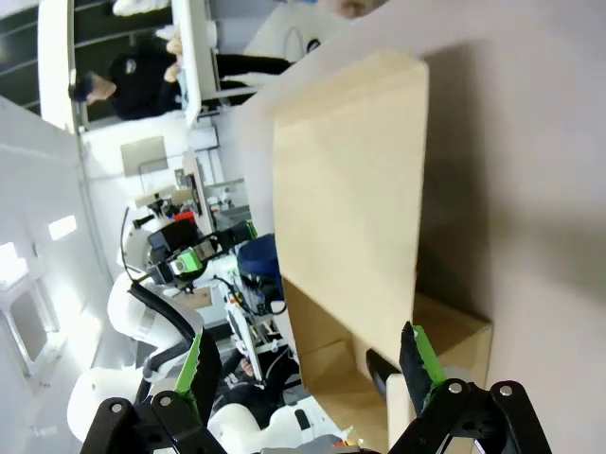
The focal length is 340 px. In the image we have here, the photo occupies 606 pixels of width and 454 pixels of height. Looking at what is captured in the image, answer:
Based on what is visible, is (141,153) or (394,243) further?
(141,153)

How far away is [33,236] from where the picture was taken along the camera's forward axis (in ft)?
9.057

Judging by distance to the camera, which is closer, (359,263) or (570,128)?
(570,128)

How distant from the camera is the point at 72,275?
3.663 meters

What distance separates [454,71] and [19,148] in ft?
13.231

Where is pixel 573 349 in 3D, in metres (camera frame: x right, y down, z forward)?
(0.171, 0.072, 0.161)

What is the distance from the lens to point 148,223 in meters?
0.490

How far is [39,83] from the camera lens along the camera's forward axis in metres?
4.281

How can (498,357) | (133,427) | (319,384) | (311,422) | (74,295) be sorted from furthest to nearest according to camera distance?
(74,295) → (311,422) → (319,384) → (498,357) → (133,427)

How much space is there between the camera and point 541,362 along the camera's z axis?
18.8cm

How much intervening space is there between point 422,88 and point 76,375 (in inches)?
151.94

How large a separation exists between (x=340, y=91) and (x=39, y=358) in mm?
3179

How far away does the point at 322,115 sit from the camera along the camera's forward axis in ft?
0.865

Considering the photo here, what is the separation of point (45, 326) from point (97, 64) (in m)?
4.669

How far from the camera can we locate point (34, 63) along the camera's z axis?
4145mm

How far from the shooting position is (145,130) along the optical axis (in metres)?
5.428

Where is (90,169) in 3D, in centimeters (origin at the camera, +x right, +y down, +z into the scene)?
(-370.6, -115.9, 515.2)

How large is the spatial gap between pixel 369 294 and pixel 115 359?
5239 mm

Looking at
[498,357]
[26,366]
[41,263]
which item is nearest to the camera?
[498,357]

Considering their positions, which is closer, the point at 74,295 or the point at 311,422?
the point at 311,422

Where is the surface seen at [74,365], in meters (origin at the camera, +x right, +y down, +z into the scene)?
(-2.372, 1.346, 2.845)

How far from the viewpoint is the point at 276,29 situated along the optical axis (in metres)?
2.542

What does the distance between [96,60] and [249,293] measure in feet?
20.849
